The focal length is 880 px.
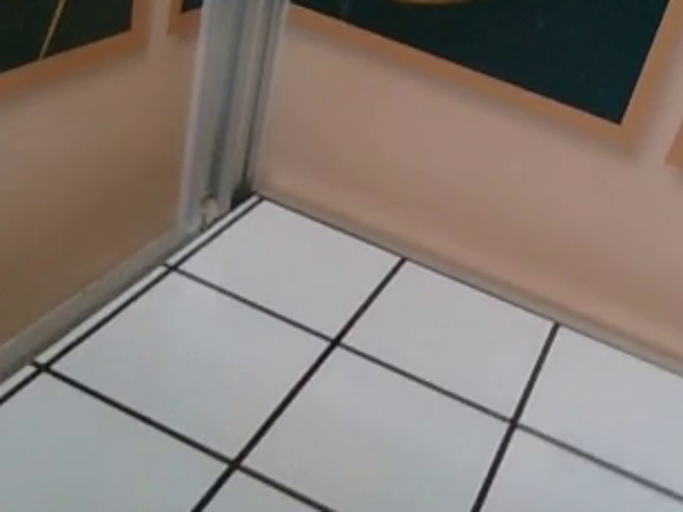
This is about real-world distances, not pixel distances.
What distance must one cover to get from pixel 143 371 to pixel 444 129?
0.768 ft

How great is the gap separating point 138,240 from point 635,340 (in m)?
0.304

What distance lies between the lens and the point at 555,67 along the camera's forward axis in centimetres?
48.7

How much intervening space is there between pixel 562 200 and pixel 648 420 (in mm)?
140

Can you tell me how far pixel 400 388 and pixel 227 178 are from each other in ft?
0.689

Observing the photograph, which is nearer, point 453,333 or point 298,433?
point 298,433

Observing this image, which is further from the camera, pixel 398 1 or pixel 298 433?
pixel 398 1

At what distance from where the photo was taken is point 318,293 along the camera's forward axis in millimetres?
492

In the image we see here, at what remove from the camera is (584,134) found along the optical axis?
496 millimetres

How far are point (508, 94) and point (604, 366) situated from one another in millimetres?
166

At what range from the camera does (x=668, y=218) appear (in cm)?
49.5

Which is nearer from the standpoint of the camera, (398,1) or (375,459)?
(375,459)

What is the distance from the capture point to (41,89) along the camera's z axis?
1.372 ft

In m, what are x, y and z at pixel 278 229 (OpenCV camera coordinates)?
(-0.037, -0.017, 0.538)

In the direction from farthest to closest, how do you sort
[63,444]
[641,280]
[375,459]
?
[641,280] → [375,459] → [63,444]

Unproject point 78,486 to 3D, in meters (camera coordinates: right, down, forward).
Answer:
(-0.102, 0.090, 0.355)

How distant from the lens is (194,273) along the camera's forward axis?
0.483m

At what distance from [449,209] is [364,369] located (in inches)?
5.95

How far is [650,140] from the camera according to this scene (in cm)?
48.1

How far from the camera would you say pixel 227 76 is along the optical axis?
543 millimetres

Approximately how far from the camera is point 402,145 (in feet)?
1.806

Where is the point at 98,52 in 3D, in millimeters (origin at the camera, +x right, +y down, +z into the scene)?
(-122, -103, 450)

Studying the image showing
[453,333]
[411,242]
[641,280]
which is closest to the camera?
[453,333]
